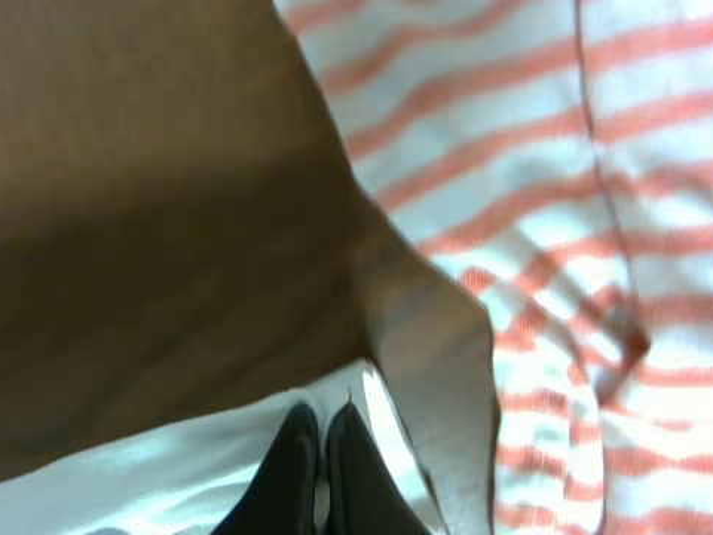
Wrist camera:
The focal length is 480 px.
Prompt: Give the 3D distance separating point (290,75) and the coral-and-white striped garment @ (568,164).
Response: 0.099 metres

Prompt: Taking depth into account, what's the distance between point (331,130) and point (248,349)?
Response: 0.089 metres

Prompt: Please tell me the depth of point (685,287) as seen from the camera.
Response: 0.150 metres

Prompt: Quick sanity check: point (539,284) more than 0.3 metres out from the camera?
Response: nope

Prompt: Is the distance from the camera to point (248,349) smaller than the distance from the camera to the coral-and-white striped garment @ (568,164)?
Response: nope

Prompt: Could you estimate how far point (39,45) is from the camera?
Response: 0.173 metres

Prompt: In this picture, how far from the camera is point (331,130)?
Response: 0.172 metres

